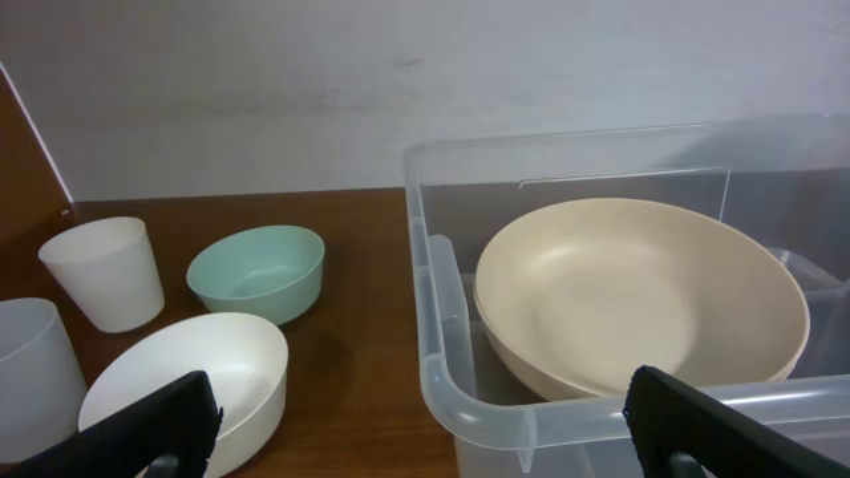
Between the white bowl at (624, 284) and the container at (757, 171), the one closer to the gripper's fingertips is the white bowl.
the on-screen vertical direction for getting the mint green bowl at (255, 274) to the container at (757, 171) is up
The mint green bowl at (255, 274) is placed, relative to the container at (757, 171), to the left in this shot.
